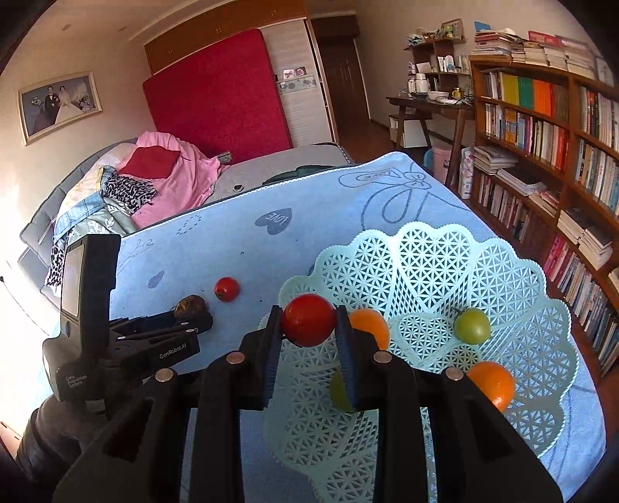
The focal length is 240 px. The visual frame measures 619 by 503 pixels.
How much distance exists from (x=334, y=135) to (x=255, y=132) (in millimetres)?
1141

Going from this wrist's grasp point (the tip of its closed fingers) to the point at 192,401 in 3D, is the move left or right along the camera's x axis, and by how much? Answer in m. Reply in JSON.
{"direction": "left", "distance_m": 0.039}

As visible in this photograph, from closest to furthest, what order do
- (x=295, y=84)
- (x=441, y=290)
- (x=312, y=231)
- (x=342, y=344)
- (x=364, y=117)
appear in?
(x=342, y=344) < (x=441, y=290) < (x=312, y=231) < (x=295, y=84) < (x=364, y=117)

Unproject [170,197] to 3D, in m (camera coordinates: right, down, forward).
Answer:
(-0.825, -0.338, 1.242)

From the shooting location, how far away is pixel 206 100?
2.338m

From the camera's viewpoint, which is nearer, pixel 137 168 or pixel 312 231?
pixel 312 231

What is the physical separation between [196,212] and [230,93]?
8.800 ft

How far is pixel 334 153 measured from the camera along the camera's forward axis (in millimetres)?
1743

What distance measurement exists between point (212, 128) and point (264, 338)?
3167mm

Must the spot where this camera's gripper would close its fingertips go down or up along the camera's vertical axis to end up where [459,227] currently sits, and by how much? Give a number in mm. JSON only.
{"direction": "up", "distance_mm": 59}

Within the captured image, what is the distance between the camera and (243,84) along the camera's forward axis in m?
2.258

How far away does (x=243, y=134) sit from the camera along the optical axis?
2.617 meters

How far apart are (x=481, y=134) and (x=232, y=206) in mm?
1630

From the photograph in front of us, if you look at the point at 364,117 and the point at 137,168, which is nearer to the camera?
the point at 137,168

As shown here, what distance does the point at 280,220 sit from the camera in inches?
14.44

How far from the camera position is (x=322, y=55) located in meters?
3.744

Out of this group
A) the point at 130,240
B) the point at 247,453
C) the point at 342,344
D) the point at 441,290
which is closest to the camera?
the point at 342,344

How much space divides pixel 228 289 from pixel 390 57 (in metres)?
3.849

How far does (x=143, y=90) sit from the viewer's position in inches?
84.68

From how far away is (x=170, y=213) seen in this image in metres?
1.192

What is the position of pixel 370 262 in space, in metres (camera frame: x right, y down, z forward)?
(0.055, 0.008, 0.202)

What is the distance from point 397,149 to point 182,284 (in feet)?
9.068

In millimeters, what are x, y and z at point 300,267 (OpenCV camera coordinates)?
(-7, 16, 273)

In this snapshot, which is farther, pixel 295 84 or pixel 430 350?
pixel 295 84

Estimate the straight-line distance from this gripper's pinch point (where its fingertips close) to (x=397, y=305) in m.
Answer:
0.102

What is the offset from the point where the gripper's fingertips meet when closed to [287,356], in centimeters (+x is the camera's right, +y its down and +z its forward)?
(-1.4, 3.3, 2.1)

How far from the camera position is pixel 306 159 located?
5.664 feet
